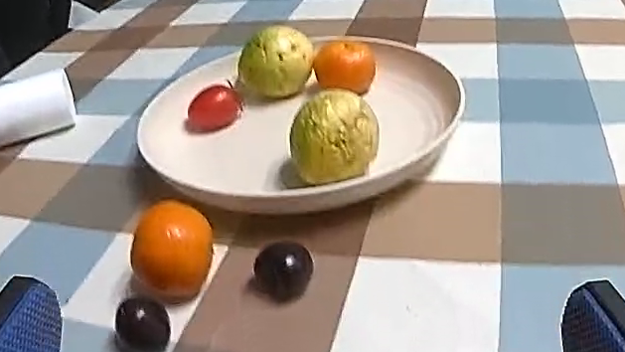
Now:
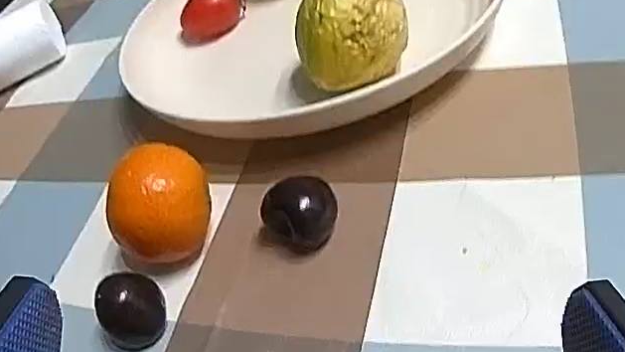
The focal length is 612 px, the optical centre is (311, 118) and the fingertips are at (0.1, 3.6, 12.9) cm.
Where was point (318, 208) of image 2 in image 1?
[300, 266]
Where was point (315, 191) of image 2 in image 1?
[298, 253]
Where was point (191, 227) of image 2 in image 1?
[199, 270]
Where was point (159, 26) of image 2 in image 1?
[170, 112]
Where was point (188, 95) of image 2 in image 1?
[195, 171]
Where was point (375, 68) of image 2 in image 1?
[350, 169]
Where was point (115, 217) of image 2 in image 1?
[140, 253]
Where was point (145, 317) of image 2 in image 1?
[156, 333]
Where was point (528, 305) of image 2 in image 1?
[458, 350]
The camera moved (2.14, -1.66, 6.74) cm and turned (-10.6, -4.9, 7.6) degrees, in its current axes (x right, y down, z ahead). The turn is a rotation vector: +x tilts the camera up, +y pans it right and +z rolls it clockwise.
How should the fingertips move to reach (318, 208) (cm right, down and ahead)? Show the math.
Match in image 1: (300, 266)
Lens distortion: small
Without the rotation = (300, 266) rotated by (10.6, 4.9, -7.6) degrees = (364, 147)
Parallax in y = 147 - 208 = -61 px
Pixels from centre = 147 - 118 = 29 px
Depth = (focal length * move down - pixels from centre * move ahead) / parallax = (612 * (-1.66) - 29 * 6.74) / (-61) = (-1015.92 - 195.46) / (-61) = -1211.38 / (-61) = 19.9 cm
Right of the camera = (x - centre x) * depth / focal length = (318 - 311) * 19.9 / 612 = 0.2 cm
Down from the camera = (y - centre y) * depth / focal length = (208 - 118) * 19.9 / 612 = 2.9 cm
Offset = (right, down, depth) - fingertips = (0.2, 2.9, 19.9) - (0.1, 3.6, 12.9) = (0.1, -0.7, 7.0) cm
Between the fingers? no
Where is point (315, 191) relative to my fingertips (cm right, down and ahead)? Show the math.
Match in image 1: (298, 253)
Lens distortion: small
Without the rotation = (298, 253) rotated by (10.6, 4.9, -7.6) degrees = (360, 135)
Parallax in y = 135 - 191 = -56 px
Pixels from centre = 135 - 118 = 17 px
Depth = (focal length * move down - pixels from centre * move ahead) / parallax = (612 * (-1.66) - 17 * 6.74) / (-56) = (-1015.92 - 114.58) / (-56) = -1130.5 / (-56) = 20.2 cm
Right of the camera = (x - centre x) * depth / focal length = (315 - 311) * 20.2 / 612 = 0.1 cm
Down from the camera = (y - centre y) * depth / focal length = (191 - 118) * 20.2 / 612 = 2.4 cm
Offset = (right, down, depth) - fingertips = (0.1, 2.4, 20.2) - (0.1, 3.6, 12.9) = (0.0, -1.2, 7.3) cm
Between the fingers? no
